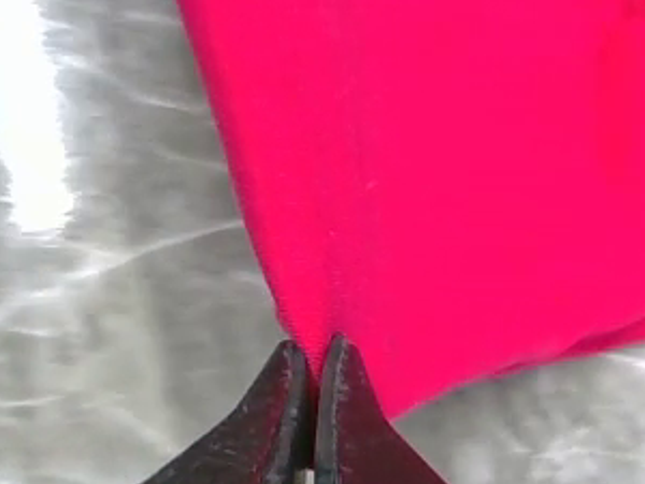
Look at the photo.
How far does the camera sit from the spot at pixel 555,138?
=> 29.2 cm
distance the spot at pixel 555,138 and the spot at pixel 84,112
=> 16.3 cm
Depth to the spot at pixel 162,401, please.
=> 28.6 cm
Tell me the distance from the camera to the spot at pixel 213,140.
=> 29.5 cm
What depth does the camera see the spot at pixel 536,160 at?
=> 28.9 cm
